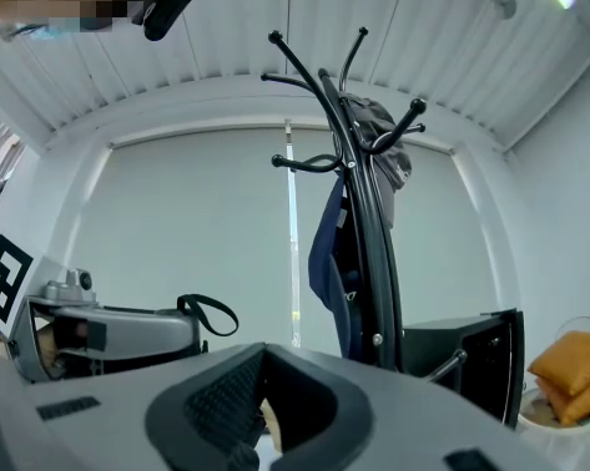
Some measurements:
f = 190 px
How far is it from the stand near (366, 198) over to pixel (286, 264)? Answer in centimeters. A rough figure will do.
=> 85 cm
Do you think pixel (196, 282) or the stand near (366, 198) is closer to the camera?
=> the stand near (366, 198)
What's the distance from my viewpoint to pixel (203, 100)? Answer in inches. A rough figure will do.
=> 52 in
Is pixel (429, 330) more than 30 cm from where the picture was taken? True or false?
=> true
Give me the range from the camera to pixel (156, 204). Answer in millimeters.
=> 1124 mm
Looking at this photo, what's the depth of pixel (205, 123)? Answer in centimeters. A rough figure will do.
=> 141 cm
